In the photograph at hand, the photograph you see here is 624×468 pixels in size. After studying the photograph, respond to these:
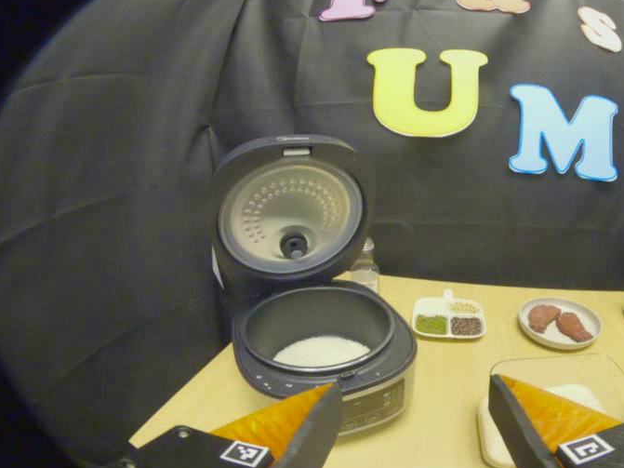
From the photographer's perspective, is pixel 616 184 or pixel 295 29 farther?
pixel 295 29

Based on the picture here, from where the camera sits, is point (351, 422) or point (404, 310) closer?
point (351, 422)

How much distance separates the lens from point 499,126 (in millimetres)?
668

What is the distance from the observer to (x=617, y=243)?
586 mm

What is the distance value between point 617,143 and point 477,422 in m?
0.993

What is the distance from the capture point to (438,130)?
0.729m

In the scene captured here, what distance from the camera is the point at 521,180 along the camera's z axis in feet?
2.249

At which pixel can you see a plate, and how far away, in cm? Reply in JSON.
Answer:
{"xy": [559, 323], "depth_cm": 44.2}

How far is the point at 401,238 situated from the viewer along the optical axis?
86.1cm

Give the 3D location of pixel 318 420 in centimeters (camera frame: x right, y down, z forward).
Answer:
(-0.5, 9.4, 11.1)

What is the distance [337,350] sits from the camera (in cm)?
43.2

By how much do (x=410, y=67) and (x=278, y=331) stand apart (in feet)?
2.733

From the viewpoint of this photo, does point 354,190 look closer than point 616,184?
Yes

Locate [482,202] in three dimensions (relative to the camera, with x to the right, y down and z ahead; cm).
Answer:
(48.2, -10.9, 74.7)

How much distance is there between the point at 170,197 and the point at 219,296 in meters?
0.457

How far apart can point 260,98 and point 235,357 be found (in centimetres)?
88.1

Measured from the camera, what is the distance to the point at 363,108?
31.44 inches

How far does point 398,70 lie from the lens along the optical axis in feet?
2.384
